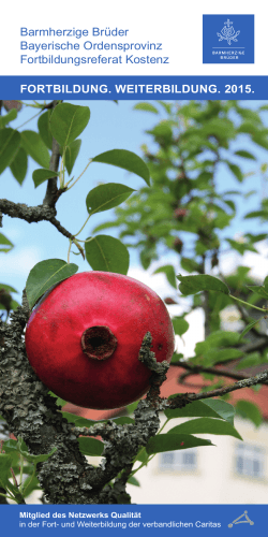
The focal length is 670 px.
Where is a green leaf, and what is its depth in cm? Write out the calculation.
Pixel: (206, 427)
Edges: (170, 429), (237, 431)
Size in pixels = √((237 − 170)² + (431 − 429)²) = 67 px
Real size ≈ 3.8 cm
Distance from the camera = focal length × real size / size in pixels = 670 × 3.8 / 67 = 38.0 cm
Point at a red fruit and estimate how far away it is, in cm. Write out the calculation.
Pixel: (98, 338)
Edges: (34, 368), (164, 306)
Size in pixels = √((164 − 34)² + (368 − 306)²) = 144 px
Real size ≈ 7.6 cm
Distance from the camera = focal length × real size / size in pixels = 670 × 7.6 / 144 = 35.4 cm
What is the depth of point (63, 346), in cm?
35.5
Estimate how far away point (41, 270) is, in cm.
37.3
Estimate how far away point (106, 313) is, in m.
0.354
